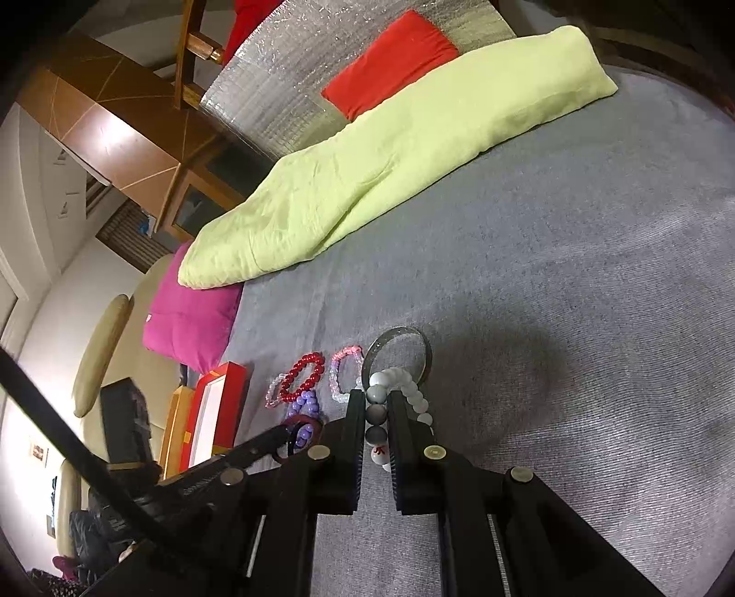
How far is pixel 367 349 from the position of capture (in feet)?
0.814

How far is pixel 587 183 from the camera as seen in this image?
0.525 feet

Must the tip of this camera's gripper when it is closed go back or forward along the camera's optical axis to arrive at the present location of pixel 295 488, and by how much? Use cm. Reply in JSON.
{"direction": "back", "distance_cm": 7.0}

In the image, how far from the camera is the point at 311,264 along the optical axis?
0.447m

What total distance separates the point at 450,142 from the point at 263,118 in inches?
33.52

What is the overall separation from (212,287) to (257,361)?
0.273 m

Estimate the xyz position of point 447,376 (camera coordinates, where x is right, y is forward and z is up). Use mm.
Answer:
(49, 178, -34)

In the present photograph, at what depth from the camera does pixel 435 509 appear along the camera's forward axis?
0.207 ft

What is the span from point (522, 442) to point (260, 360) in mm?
383

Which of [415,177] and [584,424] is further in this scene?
[415,177]

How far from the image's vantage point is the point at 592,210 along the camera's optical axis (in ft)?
0.492

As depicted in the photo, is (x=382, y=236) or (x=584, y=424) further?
(x=382, y=236)

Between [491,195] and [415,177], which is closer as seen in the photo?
[491,195]

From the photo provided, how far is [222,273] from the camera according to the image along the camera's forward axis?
51.6 centimetres

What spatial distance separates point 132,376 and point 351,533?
0.926 m

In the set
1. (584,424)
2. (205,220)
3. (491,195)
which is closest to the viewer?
(584,424)

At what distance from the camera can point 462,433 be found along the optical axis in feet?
0.495

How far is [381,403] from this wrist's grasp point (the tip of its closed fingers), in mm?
8

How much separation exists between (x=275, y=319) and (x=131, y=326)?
0.811m

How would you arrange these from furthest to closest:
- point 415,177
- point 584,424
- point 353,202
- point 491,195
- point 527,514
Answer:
1. point 353,202
2. point 415,177
3. point 491,195
4. point 584,424
5. point 527,514

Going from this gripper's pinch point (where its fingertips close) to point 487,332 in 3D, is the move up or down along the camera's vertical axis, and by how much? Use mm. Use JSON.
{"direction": "up", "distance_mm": 31}

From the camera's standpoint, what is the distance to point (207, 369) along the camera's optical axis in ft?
1.861

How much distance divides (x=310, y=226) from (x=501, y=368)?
1.168 ft

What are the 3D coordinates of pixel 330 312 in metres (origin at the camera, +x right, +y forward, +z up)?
(-0.049, 0.326, 0.012)

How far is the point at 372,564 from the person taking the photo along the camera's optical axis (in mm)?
137

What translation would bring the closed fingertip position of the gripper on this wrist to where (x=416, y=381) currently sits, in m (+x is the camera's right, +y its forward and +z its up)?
(0.030, 0.064, -0.004)

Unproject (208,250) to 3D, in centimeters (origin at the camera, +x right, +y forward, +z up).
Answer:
(-34.7, 51.3, 15.6)
